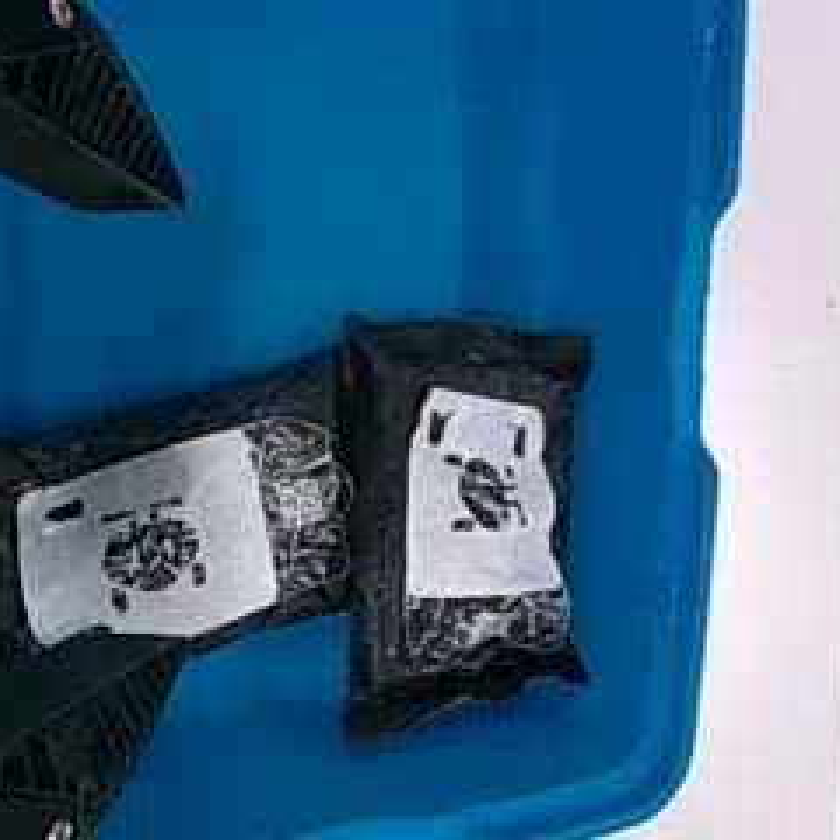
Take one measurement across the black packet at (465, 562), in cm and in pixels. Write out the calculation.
Real span ≈ 12.3 cm
Edge pixels: (465, 323), (465, 698)
Apparent span = 698 − 323 = 375 px
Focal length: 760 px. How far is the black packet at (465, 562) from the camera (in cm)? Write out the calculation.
Depth = focal length × real span / apparent span = 760 × 12.3 / 375 = 24.9 cm
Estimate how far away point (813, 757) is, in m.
0.390
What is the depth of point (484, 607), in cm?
24.0
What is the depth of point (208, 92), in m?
0.239
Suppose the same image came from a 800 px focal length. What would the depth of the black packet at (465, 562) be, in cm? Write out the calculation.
Depth = focal length × real span / apparent span = 800 × 12.3 / 375 = 26.2 cm
